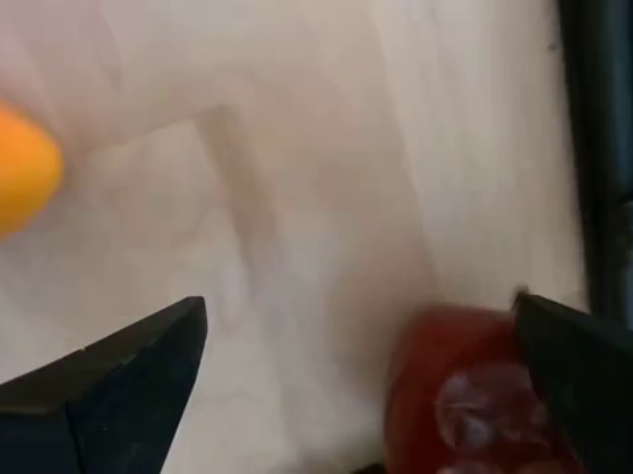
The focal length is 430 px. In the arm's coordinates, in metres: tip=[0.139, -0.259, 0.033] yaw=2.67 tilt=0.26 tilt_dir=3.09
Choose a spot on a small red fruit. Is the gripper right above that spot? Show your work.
Small red fruit: pixel (450, 408)
Spot straight below the gripper: (323, 265)
Gap right in the picture ≈ 0.022 m
Gap up in the picture ≈ -0.026 m
Picture right, in the arm's axes = (cos(yaw), sin(yaw)) = (cos(2.67), sin(2.67)) = (-0.891, 0.454)
Picture up, in the arm's axes = (-sin(yaw), cos(yaw)) = (-0.454, -0.891)
Move = gap right × picture right + gap up × picture up = 0.022 × (-0.891, 0.454) + (-0.026) × (-0.454, -0.891) = (-0.008, 0.033) m
Target = tip + move = (0.139, -0.259) + (-0.008, 0.033) = (0.131, -0.226) m
Distance to move = √((-0.008)² + 0.033²) = 0.034 m
Lined up (within 0.02 m)? 0.034 ≥ 0.02, so no
